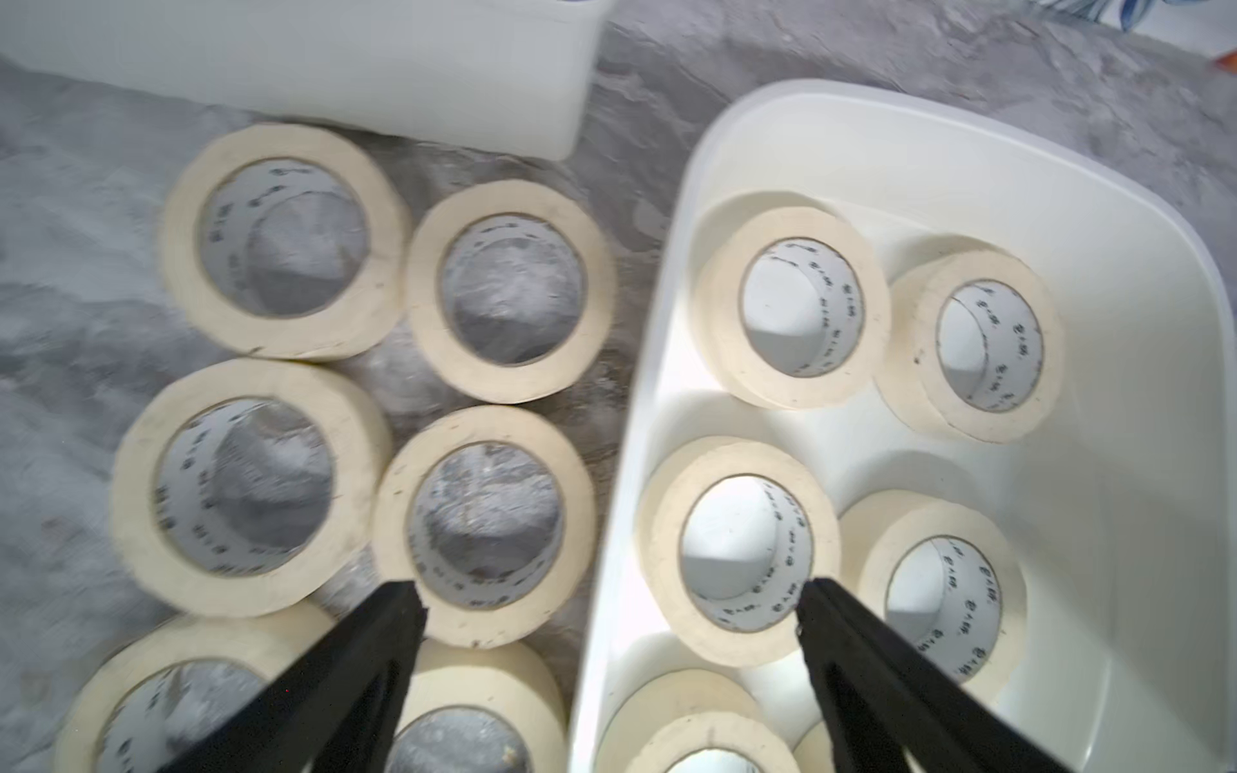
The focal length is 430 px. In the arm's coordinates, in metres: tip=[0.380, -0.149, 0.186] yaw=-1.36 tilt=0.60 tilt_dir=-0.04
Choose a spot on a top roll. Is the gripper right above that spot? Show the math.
Top roll: pixel (801, 239)
Spot straight below the gripper: (565, 493)
Offset right in the image ~ 0.141 m
Offset up in the image ~ 0.139 m
Image right, in the arm's axes = (cos(yaw), sin(yaw)) = (cos(-1.36), sin(-1.36)) = (0.209, -0.978)
Image up, in the arm's axes = (-sin(yaw), cos(yaw)) = (0.978, 0.209)
Move = offset right * image right + offset up * image up = 0.141 * (0.209, -0.978) + 0.139 * (0.978, 0.209) = (0.165, -0.109) m
Target = tip + move = (0.380, -0.149) + (0.165, -0.109) = (0.545, -0.258) m
Distance to move = sqrt(0.165**2 + (-0.109)**2) = 0.198 m
Lined up (within 0.02 m)? 0.198 >= 0.02, so no
